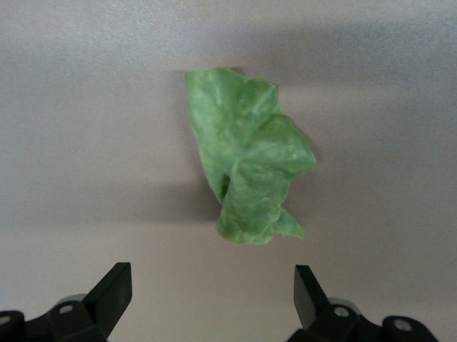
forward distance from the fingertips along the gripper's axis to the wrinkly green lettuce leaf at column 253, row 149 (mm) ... 19
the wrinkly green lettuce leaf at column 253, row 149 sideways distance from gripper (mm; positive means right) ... 25
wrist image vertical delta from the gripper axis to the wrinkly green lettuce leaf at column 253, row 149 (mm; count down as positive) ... -76
